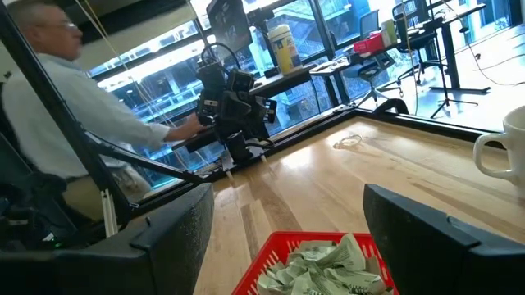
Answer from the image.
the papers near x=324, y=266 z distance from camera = 26 centimeters
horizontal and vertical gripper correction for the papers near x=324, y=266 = Right: 5 centimeters / down: 14 centimeters
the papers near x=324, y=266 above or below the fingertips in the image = Below
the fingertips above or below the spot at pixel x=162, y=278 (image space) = Above
